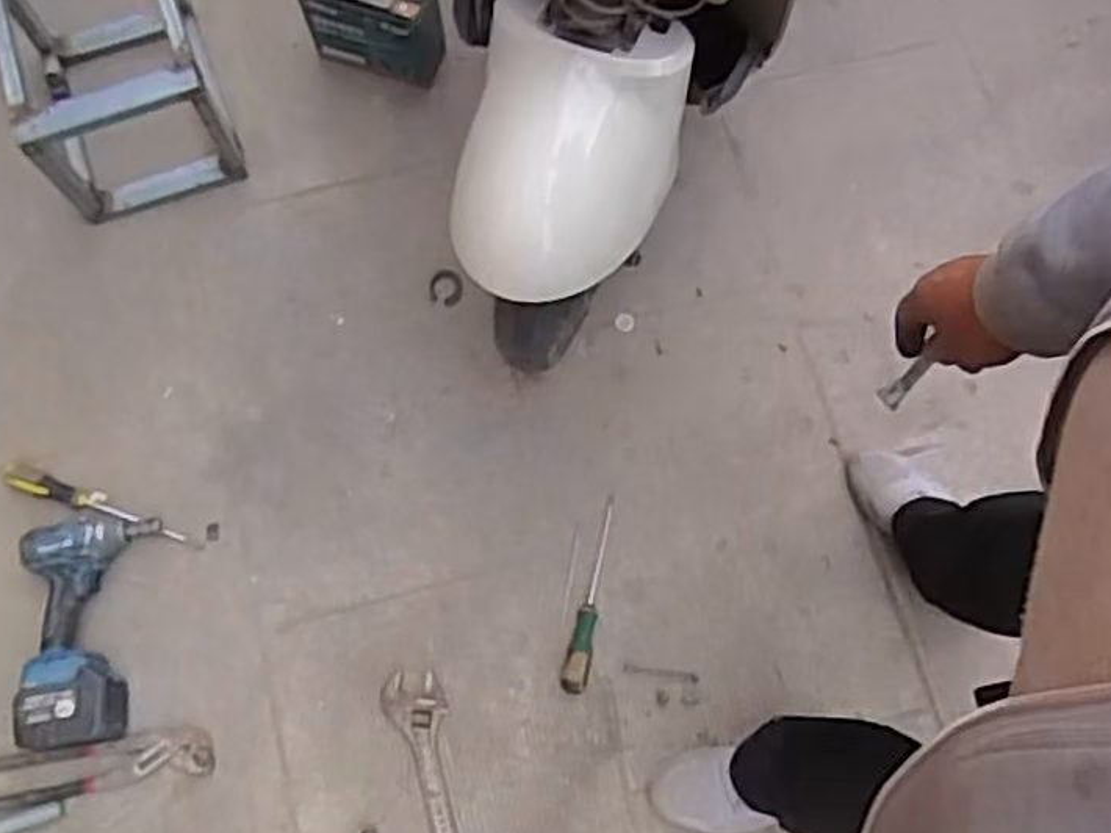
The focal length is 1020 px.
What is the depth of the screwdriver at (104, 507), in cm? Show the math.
Opposite edges: (3, 473), (217, 541)
Physical span across the view ≈ 29.2 cm
Span in the image = √((217 - 3)² + (541 - 473)²) = 225 px
Distance from the camera = focal length × physical span / span in the image = 1020 × 29.2 / 225 = 132.4 cm
